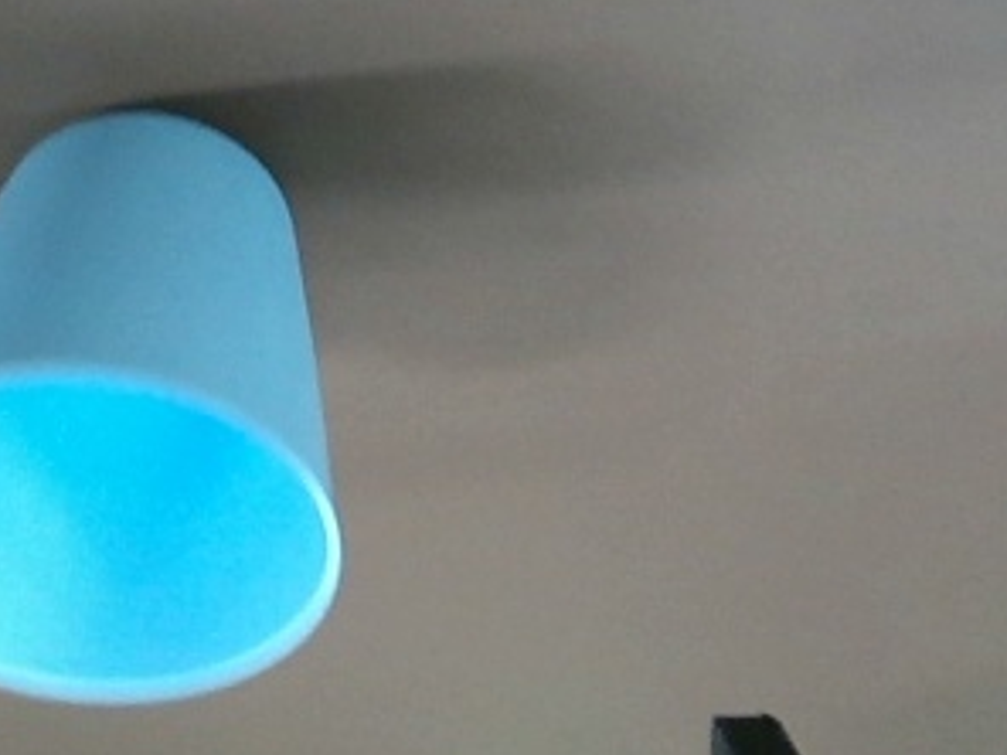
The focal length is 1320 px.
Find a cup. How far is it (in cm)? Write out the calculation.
Location: (79, 505)
Opposite edges: (37, 150), (105, 703)
Span in the image = √((105 − 37)² + (703 − 150)²) = 557 px
Real span ≈ 9.7 cm
Depth = focal length × real span / span in the image = 1320 × 9.7 / 557 = 23.0 cm
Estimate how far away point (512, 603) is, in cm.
34.0
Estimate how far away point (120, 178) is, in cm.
22.3
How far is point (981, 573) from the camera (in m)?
0.34
